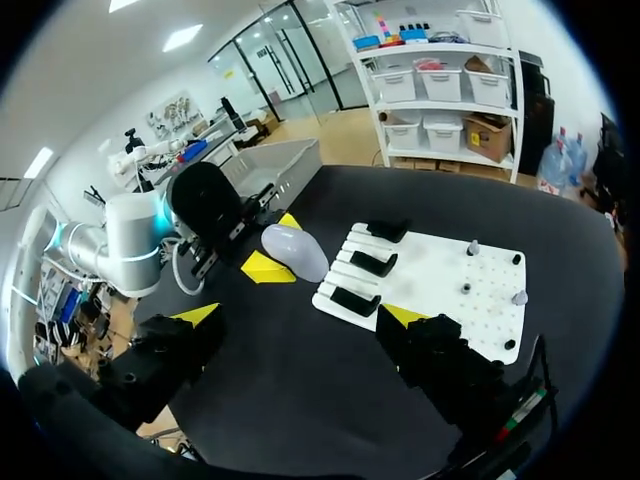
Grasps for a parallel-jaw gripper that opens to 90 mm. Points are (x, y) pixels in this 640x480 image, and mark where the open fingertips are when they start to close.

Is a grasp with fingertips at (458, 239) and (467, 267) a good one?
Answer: No

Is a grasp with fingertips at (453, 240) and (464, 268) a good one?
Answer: No

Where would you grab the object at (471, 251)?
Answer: [[471, 240], [478, 259]]

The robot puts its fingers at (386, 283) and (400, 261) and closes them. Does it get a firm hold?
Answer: Yes

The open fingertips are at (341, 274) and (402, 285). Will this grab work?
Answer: No

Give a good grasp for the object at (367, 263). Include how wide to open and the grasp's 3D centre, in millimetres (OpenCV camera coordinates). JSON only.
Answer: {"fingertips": [[369, 280], [379, 255]], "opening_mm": 42, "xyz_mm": [91, 48, 277]}

